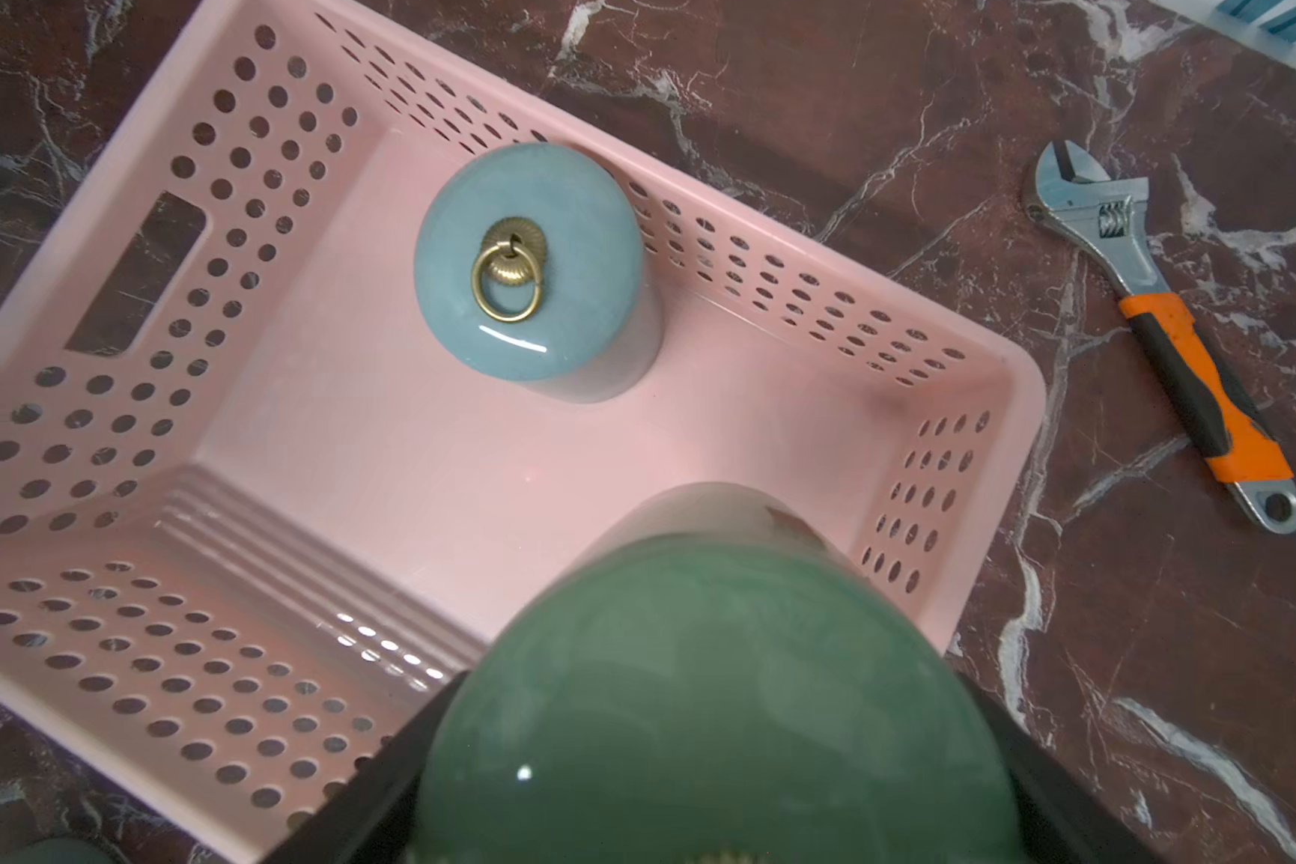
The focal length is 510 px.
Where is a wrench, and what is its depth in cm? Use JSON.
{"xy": [1168, 339], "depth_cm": 24.3}
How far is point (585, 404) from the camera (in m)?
0.253
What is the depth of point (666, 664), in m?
0.061
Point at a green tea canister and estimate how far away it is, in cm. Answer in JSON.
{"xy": [715, 712], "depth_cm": 5.9}
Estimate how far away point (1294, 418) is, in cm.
25.0
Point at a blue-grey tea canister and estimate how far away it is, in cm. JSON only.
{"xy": [537, 275], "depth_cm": 16.1}
